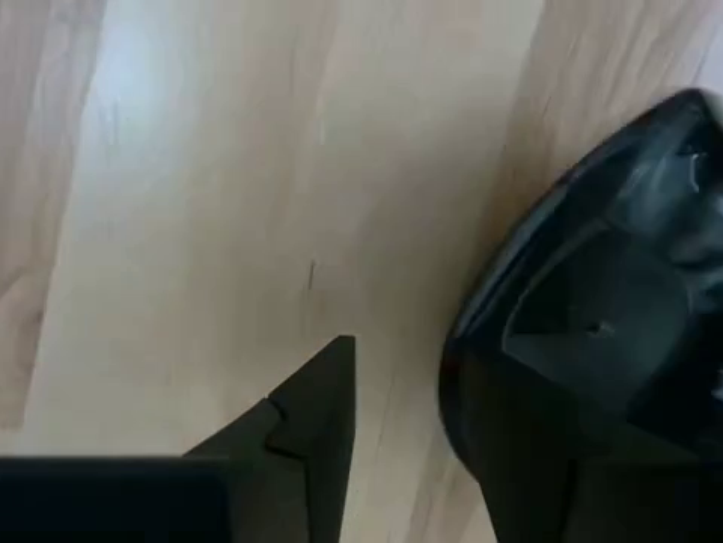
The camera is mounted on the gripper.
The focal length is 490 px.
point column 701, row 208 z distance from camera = 112 mm
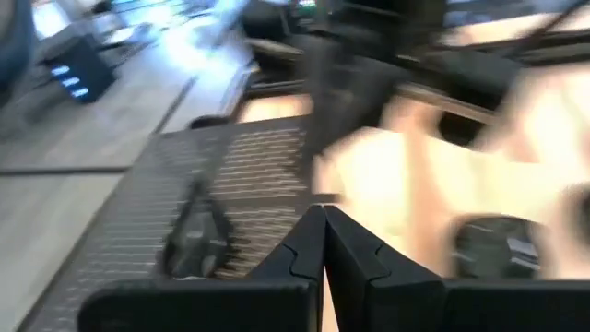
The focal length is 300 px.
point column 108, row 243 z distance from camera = 278 mm
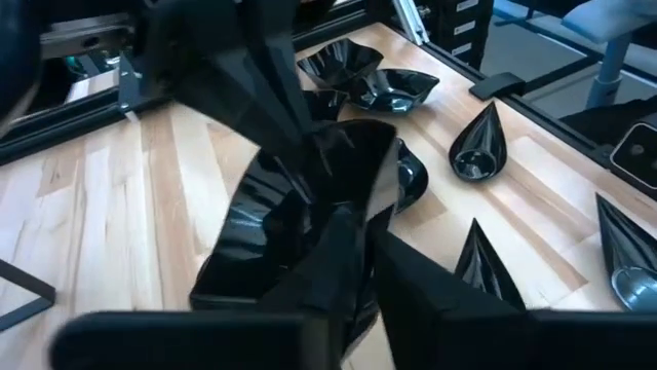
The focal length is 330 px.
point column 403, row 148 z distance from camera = 318 mm
